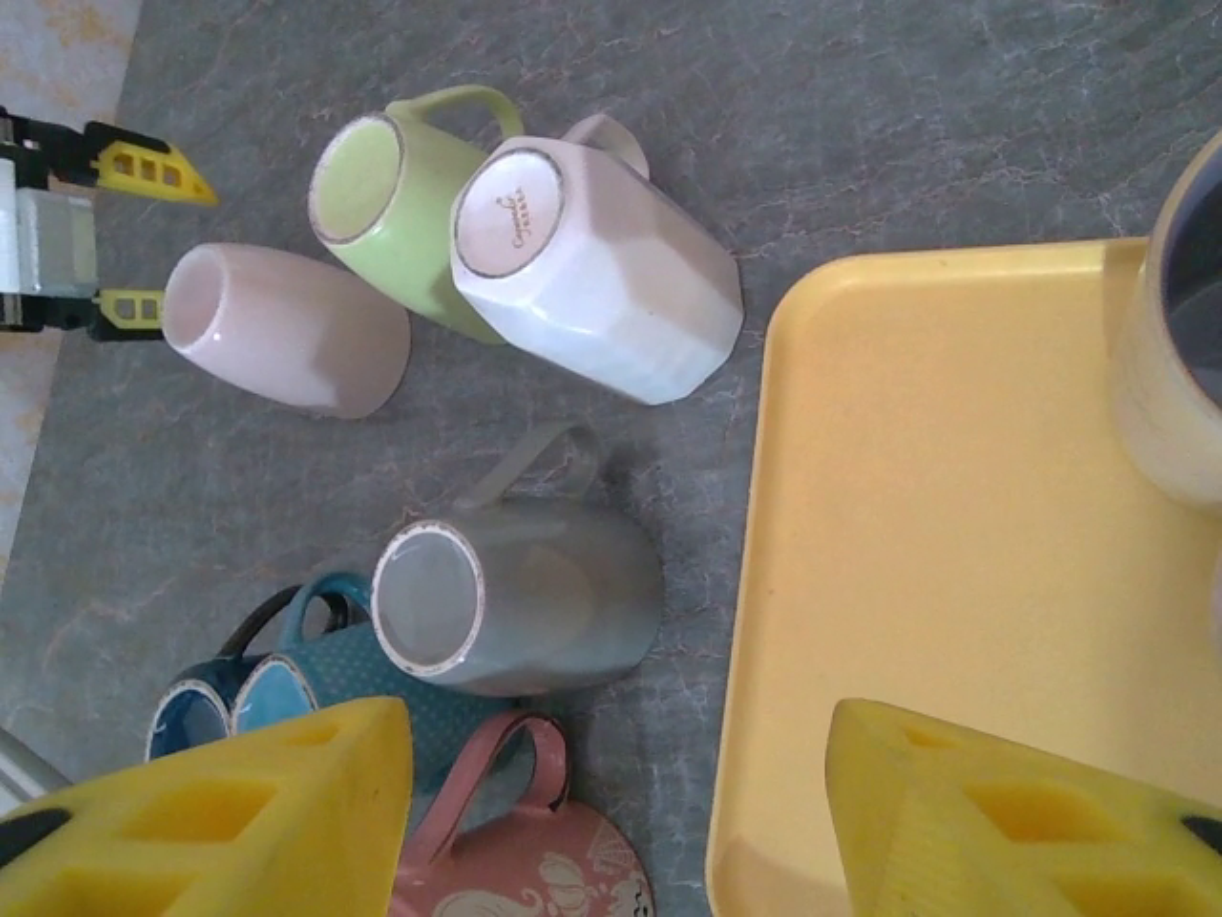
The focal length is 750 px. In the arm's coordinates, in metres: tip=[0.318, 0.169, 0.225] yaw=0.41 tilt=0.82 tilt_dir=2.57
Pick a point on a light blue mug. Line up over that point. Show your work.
Light blue mug: at (329, 669)
Where the gripper would land: (914, 649)
Offset right in the image: about -0.194 m
Offset up in the image: about -0.008 m
Image right, in the arm's axes = (cos(yaw), sin(yaw)) = (cos(0.41), sin(0.41)) = (0.917, 0.399)
Image up, in the arm's axes = (-sin(yaw), cos(yaw)) = (-0.399, 0.917)
Move = offset right * image right + offset up * image up = -0.194 * (0.917, 0.399) + (-0.008) * (-0.399, 0.917) = (-0.175, -0.085) m
Target = tip + move = (0.318, 0.169) + (-0.175, -0.085) = (0.143, 0.084) m
Length of the move = sqrt((-0.175)^2 + (-0.085)^2) = 0.195 m
Lined up before the move (within 0.02 m)? 0.195 >= 0.02, so no
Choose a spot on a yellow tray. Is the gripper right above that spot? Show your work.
Yellow tray: at (965, 558)
Where the gripper would land: (914, 649)
Offset right in the image: about 0.020 m
Offset up in the image: about 0.031 m
Image right, in the arm's axes = (cos(yaw), sin(yaw)) = (cos(0.41), sin(0.41)) = (0.917, 0.399)
Image up, in the arm's axes = (-sin(yaw), cos(yaw)) = (-0.399, 0.917)
Move = offset right * image right + offset up * image up = 0.020 * (0.917, 0.399) + 0.031 * (-0.399, 0.917) = (0.006, 0.036) m
Target = tip + move = (0.318, 0.169) + (0.006, 0.036) = (0.324, 0.205) m
Length of the move = sqrt(0.006^2 + 0.036^2) = 0.036 m
Lined up (within 0.02 m)? 0.036 >= 0.02, so no
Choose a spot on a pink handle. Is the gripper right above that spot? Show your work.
Pink handle: at (545, 793)
Where the gripper would land: (914, 649)
Offset right in the image: about -0.148 m
Offset up in the image: about -0.062 m
Image right, in the arm's axes = (cos(yaw), sin(yaw)) = (cos(0.41), sin(0.41)) = (0.917, 0.399)
Image up, in the arm's axes = (-sin(yaw), cos(yaw)) = (-0.399, 0.917)
Move = offset right * image right + offset up * image up = -0.148 * (0.917, 0.399) + (-0.062) * (-0.399, 0.917) = (-0.111, -0.116) m
Target = tip + move = (0.318, 0.169) + (-0.111, -0.116) = (0.207, 0.053) m
Length of the move = sqrt((-0.111)^2 + (-0.116)^2) = 0.161 m
Lined up (within 0.02 m)? 0.161 >= 0.02, so no
